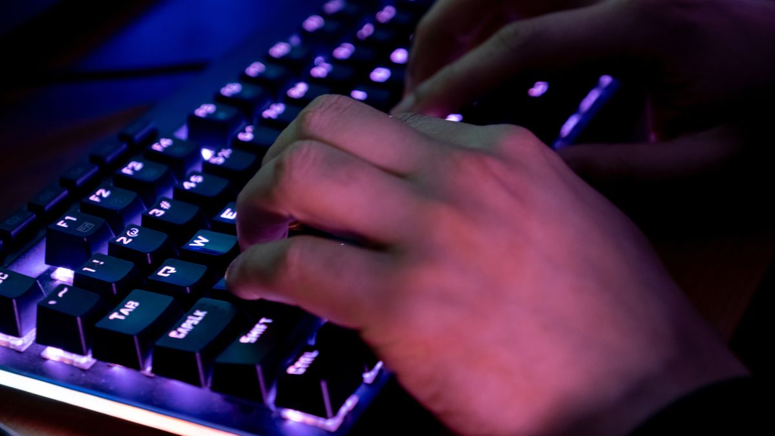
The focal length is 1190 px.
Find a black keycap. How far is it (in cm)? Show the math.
Pixel: (257, 355)
Endpoints: (225, 393), (297, 309)
Size in pixels = √((297 − 225)² + (393 − 309)²) = 111 px
Real size ≈ 3.1 cm
Distance = focal length × real size / size in pixels = 1190 × 3.1 / 111 = 33.2 cm
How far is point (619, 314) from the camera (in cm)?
33.8
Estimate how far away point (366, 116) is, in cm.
35.4
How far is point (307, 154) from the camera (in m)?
0.343
